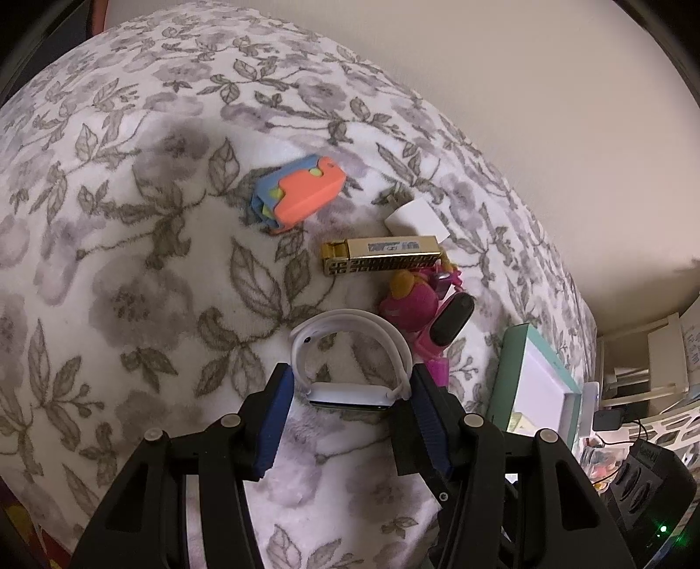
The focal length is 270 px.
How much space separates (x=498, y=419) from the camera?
0.20m

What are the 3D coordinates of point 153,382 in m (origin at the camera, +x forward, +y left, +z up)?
(0.116, 0.109, -0.046)

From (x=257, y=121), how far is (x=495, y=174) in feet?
1.21

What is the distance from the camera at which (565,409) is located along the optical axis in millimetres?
297

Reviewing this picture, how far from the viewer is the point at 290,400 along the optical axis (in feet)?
0.35

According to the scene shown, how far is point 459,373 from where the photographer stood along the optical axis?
214 millimetres

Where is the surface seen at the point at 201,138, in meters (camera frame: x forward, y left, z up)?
(0.157, 0.114, 0.125)

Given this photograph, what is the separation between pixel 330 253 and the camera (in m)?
0.17

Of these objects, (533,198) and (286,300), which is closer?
(286,300)

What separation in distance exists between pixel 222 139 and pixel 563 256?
595 millimetres

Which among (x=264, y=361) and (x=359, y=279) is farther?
(x=359, y=279)

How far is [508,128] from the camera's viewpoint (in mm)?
317

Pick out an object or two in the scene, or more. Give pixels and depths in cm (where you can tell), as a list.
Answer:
- plain cream wall [503,88]
- soft blanket [131,272]: 12.3 cm

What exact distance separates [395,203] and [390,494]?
0.24 meters

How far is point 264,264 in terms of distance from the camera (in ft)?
0.54

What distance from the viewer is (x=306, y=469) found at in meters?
0.14

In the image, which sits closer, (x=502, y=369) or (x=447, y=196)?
(x=502, y=369)

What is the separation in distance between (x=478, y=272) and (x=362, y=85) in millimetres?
288
